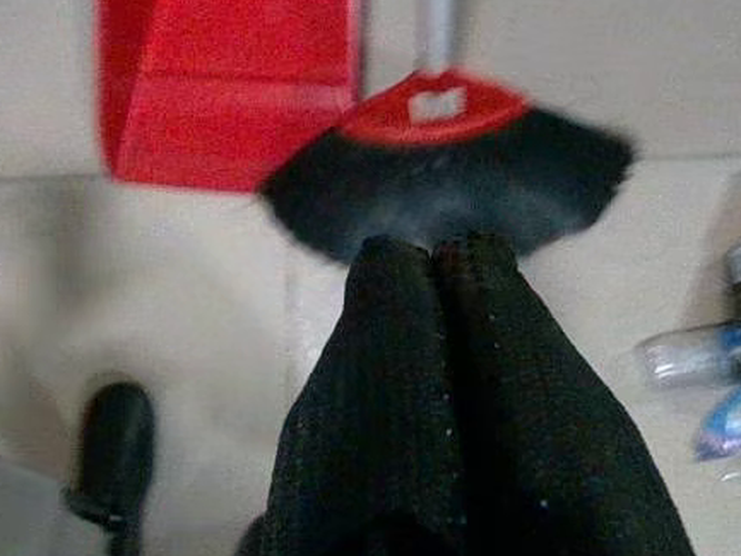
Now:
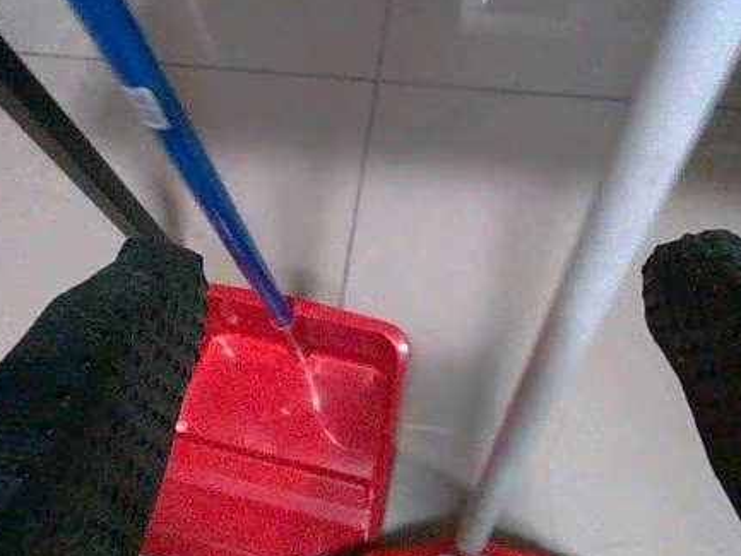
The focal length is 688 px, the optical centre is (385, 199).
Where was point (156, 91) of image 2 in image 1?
out of view
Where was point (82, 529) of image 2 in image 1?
on the gripper
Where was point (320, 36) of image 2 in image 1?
out of view
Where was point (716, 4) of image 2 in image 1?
out of view
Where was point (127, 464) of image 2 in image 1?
on the gripper
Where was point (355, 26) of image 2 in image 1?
out of view
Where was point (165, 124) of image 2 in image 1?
out of view
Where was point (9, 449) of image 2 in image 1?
on the gripper
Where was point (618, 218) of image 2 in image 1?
out of view
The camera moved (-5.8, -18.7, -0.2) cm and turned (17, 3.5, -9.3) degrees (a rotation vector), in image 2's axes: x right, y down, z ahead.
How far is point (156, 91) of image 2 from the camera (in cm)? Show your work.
Same point in image 1: out of view, so can't triangulate
Depth by eye ≈ 29.4 cm
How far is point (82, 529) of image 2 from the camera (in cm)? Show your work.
Same point in image 1: it moves with the camera, so can't triangulate
Depth by eye ≈ 6.3 cm
